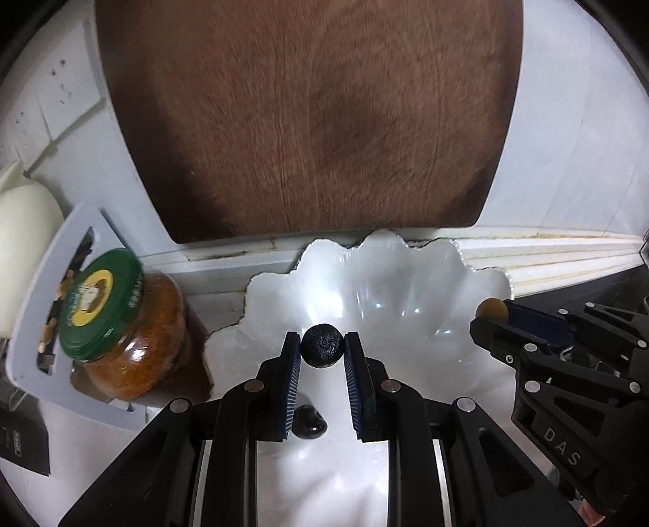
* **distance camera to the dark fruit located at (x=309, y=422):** 0.165 metres
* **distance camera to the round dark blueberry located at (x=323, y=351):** 0.114 metres
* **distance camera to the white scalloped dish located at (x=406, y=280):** 0.232 metres
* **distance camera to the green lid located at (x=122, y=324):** 0.102 metres
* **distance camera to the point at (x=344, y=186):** 0.162 metres
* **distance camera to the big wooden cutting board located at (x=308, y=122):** 0.125 metres
